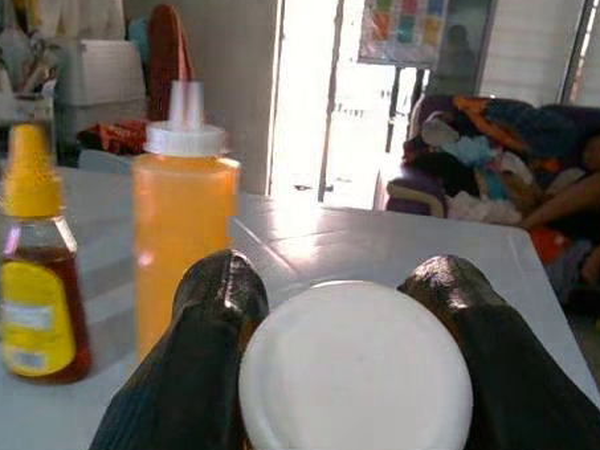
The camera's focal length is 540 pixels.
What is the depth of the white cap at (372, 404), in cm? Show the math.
Physical size ≈ 2.7 cm
Endpoints: (241, 404), (472, 404)
Size in pixels = 472 − 241 = 231 px
Depth = focal length × physical size ÷ size in pixels = 540 × 2.7 ÷ 231 = 6.3 cm
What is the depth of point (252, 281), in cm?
8.5
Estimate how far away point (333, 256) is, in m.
0.58
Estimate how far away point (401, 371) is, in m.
0.07
